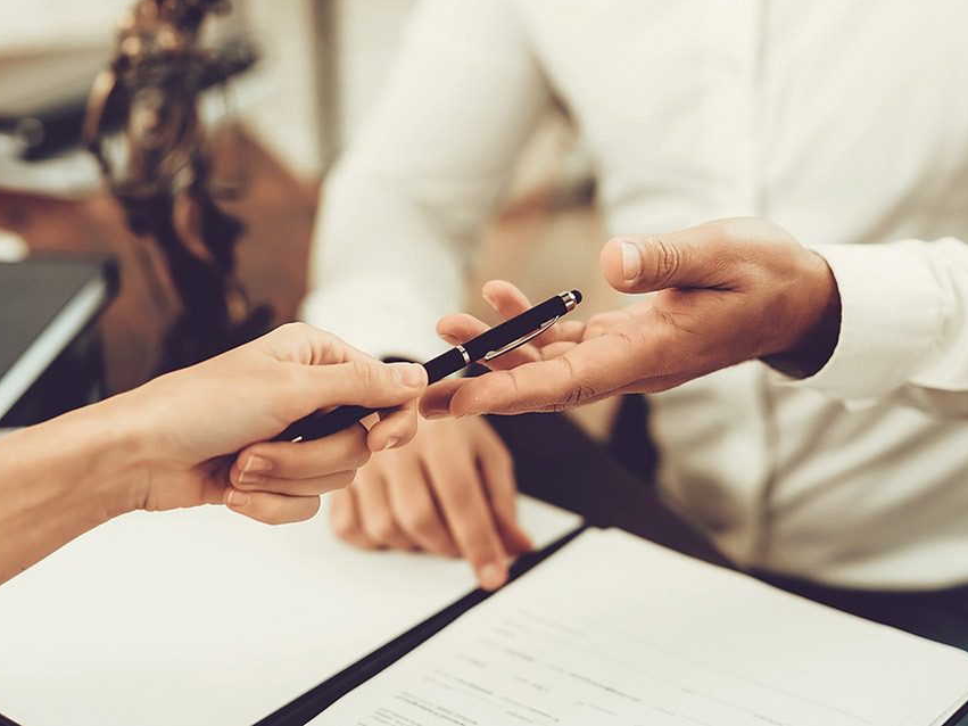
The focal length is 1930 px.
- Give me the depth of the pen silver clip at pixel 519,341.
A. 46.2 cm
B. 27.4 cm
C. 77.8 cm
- C
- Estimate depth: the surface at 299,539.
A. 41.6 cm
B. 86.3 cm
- B
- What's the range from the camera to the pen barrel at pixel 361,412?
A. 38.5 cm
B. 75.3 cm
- B
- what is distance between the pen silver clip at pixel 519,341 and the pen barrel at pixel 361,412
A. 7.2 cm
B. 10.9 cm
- A
